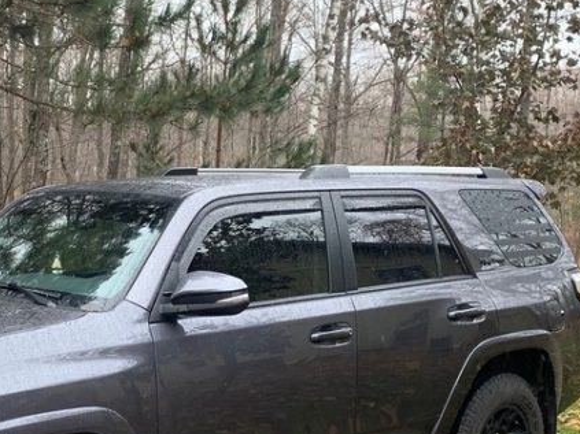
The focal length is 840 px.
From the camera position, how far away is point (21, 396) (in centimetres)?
291

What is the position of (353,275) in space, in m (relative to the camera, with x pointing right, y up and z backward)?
(0.31, -0.30, -4.32)

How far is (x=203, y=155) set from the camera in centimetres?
2615

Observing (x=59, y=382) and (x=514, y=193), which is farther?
(x=514, y=193)

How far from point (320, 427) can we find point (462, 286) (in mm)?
1284

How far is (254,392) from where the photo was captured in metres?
3.69

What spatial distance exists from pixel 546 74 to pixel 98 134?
990 centimetres

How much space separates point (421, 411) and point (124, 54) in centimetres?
544

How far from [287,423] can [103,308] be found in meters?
1.06

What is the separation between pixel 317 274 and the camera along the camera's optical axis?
164 inches

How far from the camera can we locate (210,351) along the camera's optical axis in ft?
11.6

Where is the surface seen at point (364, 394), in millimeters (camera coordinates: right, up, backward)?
(359, -878, -4187)

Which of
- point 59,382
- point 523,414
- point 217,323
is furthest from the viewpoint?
point 523,414

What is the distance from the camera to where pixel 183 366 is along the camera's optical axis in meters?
3.43

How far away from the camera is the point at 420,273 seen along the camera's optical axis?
468cm

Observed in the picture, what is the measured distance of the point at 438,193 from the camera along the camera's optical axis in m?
5.03

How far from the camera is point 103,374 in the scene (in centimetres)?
316

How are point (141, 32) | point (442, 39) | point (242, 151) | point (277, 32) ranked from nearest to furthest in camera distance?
1. point (141, 32)
2. point (442, 39)
3. point (277, 32)
4. point (242, 151)

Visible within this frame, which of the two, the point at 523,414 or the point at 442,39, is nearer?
the point at 523,414

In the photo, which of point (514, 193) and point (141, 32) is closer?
point (514, 193)

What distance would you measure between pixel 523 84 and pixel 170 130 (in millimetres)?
8088

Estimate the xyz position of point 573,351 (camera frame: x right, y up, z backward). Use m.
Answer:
(1.71, -0.84, -5.46)

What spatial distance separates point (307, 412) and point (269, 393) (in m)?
0.27
